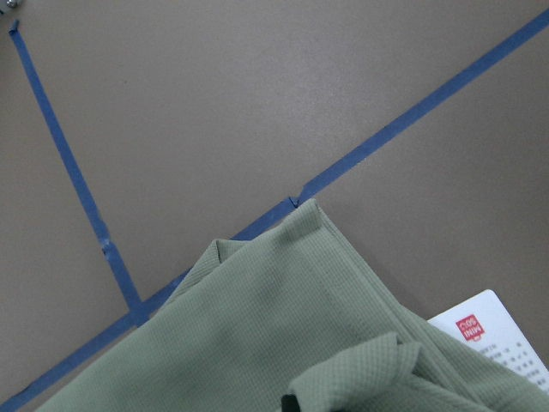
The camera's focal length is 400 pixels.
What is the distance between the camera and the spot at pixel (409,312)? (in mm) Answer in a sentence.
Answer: In camera coordinates, the spot at pixel (409,312) has a depth of 216 mm.
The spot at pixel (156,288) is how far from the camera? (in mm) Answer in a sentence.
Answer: The scene depth at the spot at pixel (156,288) is 267 mm.
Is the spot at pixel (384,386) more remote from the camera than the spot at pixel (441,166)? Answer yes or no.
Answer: No.
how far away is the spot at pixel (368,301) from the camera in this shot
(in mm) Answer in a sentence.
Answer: The spot at pixel (368,301) lies at roughly 215 mm from the camera.
